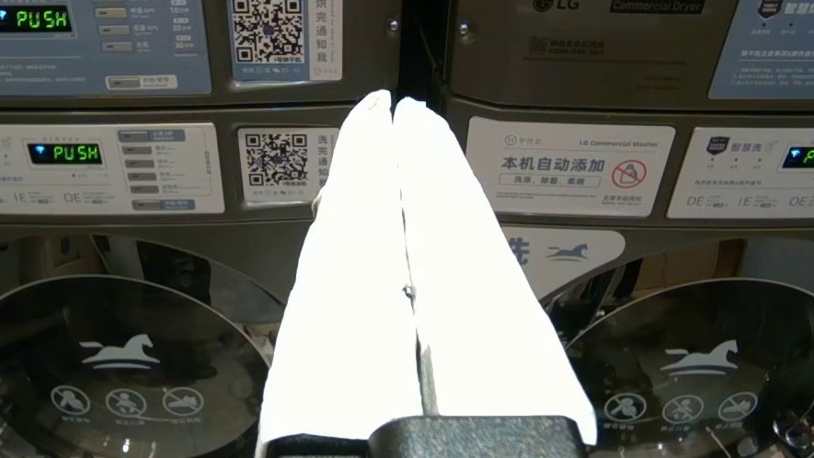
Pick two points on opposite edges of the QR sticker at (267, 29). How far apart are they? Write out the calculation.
Real size ≈ 6.2 cm
Edges: (234, 29), (303, 29)
Size in pixels = 303 - 234 = 69 px
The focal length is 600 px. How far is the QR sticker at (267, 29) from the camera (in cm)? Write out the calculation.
Distance from the camera = focal length * real size / size in pixels = 600 * 6.2 / 69 = 53.9 cm
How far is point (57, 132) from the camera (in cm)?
58.3
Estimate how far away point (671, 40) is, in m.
0.519
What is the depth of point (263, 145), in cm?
59.7
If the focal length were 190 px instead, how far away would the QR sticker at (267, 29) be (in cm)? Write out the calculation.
Distance from the camera = focal length * real size / size in pixels = 190 * 6.2 / 69 = 17.1 cm
